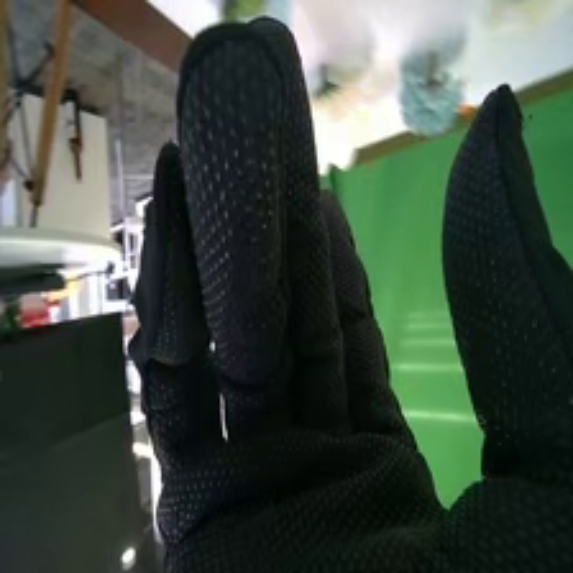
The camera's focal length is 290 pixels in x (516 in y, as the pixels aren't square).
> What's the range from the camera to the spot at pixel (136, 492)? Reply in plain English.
The distance between the lens and the spot at pixel (136, 492) is 75.3 cm.
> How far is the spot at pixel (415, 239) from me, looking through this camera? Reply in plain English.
The spot at pixel (415, 239) is at a depth of 116.3 cm.
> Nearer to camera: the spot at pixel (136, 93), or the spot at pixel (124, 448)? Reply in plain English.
Of the spot at pixel (136, 93) and the spot at pixel (124, 448), the shallower in depth is the spot at pixel (124, 448).
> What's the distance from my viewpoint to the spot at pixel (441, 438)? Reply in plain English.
The image puts the spot at pixel (441, 438) at a depth of 113.7 cm.
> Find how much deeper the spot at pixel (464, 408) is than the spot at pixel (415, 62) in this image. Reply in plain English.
Compared with the spot at pixel (415, 62), the spot at pixel (464, 408) is farther from the lens by 88.7 cm.
